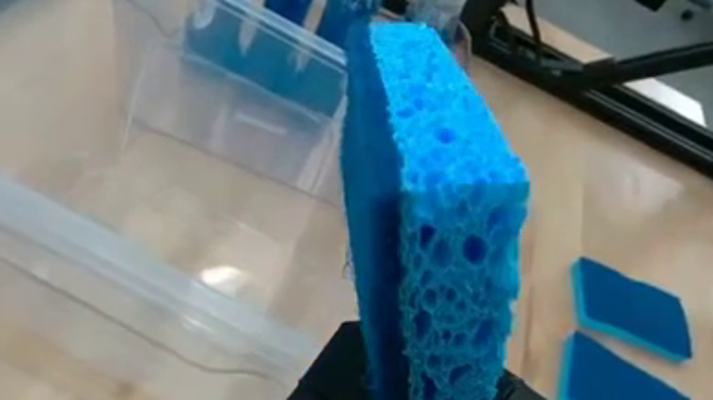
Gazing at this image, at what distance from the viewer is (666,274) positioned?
57.5 centimetres

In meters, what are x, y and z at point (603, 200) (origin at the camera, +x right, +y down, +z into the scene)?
(0.251, 0.002, 0.618)

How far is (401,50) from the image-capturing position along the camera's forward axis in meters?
0.089

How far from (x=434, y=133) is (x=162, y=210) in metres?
0.371

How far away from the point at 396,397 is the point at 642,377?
460 mm

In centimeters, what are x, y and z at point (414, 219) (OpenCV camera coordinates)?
(0.6, 0.2, 6.1)

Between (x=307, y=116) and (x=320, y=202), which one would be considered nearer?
(x=307, y=116)

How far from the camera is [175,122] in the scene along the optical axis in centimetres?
44.3

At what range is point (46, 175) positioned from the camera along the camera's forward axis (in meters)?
0.392

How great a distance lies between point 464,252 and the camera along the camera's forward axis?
6.4 centimetres

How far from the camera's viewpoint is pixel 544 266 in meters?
0.518

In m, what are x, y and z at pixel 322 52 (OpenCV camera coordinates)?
(-0.019, -0.082, 0.336)

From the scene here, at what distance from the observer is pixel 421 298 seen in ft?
0.210

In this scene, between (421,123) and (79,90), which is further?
(79,90)

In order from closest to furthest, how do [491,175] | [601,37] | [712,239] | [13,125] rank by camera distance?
[491,175]
[13,125]
[712,239]
[601,37]

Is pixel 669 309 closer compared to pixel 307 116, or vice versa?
pixel 307 116

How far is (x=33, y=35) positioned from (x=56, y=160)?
0.277 feet

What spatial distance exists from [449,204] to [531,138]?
0.610 m

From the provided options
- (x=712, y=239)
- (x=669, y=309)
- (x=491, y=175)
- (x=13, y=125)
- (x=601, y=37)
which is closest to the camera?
(x=491, y=175)

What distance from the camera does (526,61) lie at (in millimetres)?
708

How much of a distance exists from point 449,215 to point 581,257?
504 millimetres

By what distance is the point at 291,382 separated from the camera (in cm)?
21.7

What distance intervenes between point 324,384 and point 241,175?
15.51 inches
